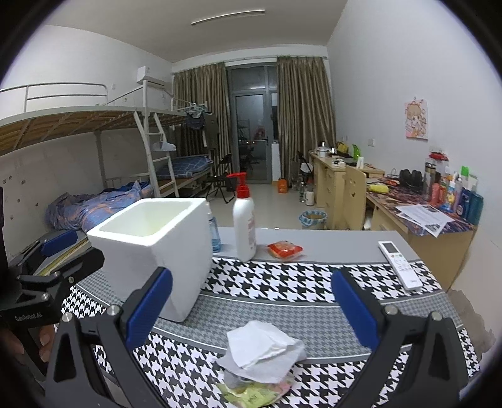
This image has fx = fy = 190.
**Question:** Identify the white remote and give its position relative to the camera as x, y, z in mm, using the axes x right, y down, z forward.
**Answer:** 338, 117, 330

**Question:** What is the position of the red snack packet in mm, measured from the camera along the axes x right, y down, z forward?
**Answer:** 79, 82, 435

